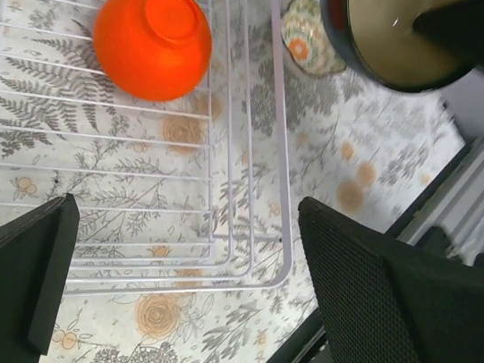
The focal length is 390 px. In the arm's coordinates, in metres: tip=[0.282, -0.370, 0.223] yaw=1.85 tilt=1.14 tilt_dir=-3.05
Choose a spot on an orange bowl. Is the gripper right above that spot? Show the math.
Orange bowl: pixel (152, 41)
Where the gripper would land: (100, 224)
Error right in the image ≈ 0.021 m
Error up in the image ≈ 0.144 m
Image right, in the arm's axes = (cos(yaw), sin(yaw)) = (cos(1.85), sin(1.85)) = (-0.276, 0.961)
Image up, in the arm's axes = (-sin(yaw), cos(yaw)) = (-0.961, -0.276)
Move = error right * image right + error up * image up = 0.021 * (-0.276, 0.961) + 0.144 * (-0.961, -0.276) = (-0.144, -0.020) m
New position = tip + move = (0.282, -0.370) + (-0.144, -0.020) = (0.138, -0.390) m
Distance to move = sqrt((-0.144)^2 + (-0.020)^2) = 0.145 m
Lined up (within 0.02 m)? 0.145 >= 0.02, so no
